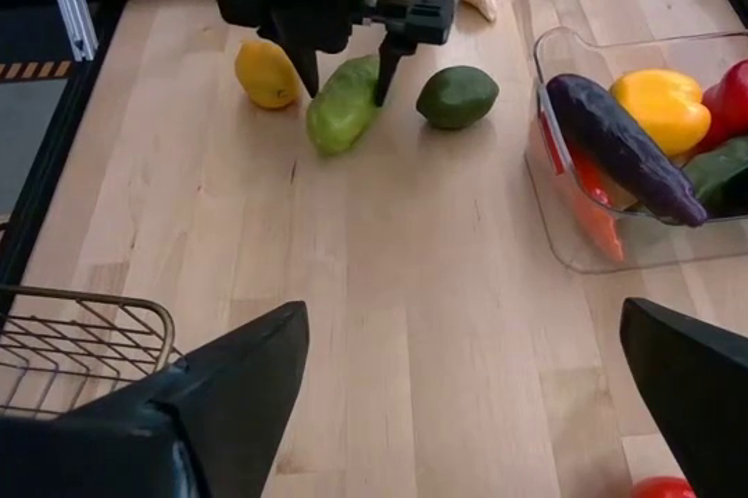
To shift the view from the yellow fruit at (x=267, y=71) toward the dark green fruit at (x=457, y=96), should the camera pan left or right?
right
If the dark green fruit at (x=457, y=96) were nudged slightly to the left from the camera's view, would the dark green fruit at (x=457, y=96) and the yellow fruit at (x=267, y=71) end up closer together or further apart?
closer together
